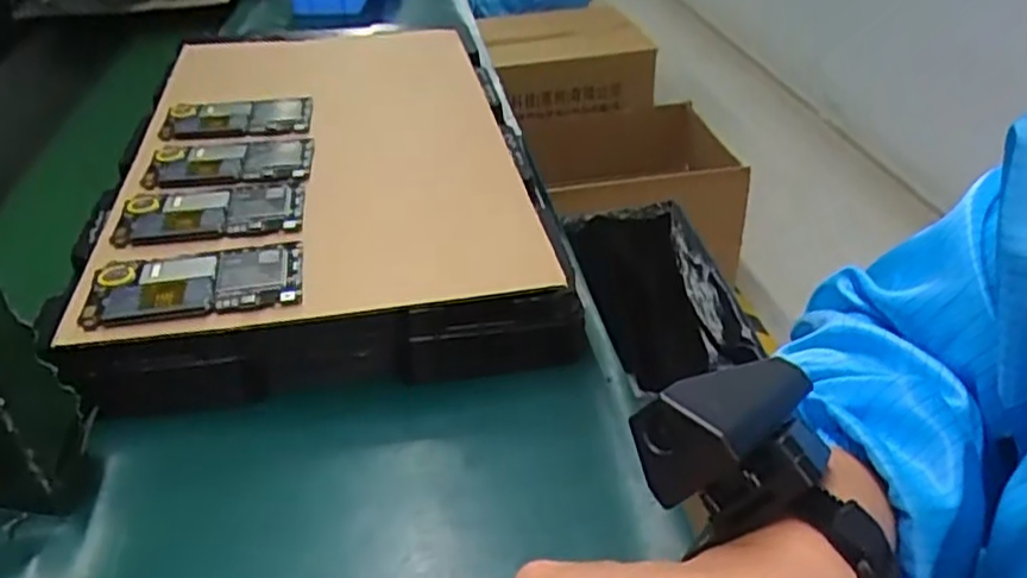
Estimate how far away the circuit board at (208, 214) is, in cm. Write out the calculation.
Opposite edges: (117, 224), (304, 208)
True size ≈ 12.9 cm
Size in the image = √((304 − 117)² + (224 − 208)²) = 188 px
Focal length ≈ 750 px
Depth = focal length × true size / size in the image = 750 × 12.9 / 188 = 51.5 cm
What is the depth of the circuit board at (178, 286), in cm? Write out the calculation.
Opposite edges: (88, 298), (301, 275)
True size ≈ 13.0 cm
Size in the image = √((301 − 88)² + (298 − 275)²) = 214 px
Depth = focal length × true size / size in the image = 750 × 13.0 / 214 = 45.6 cm
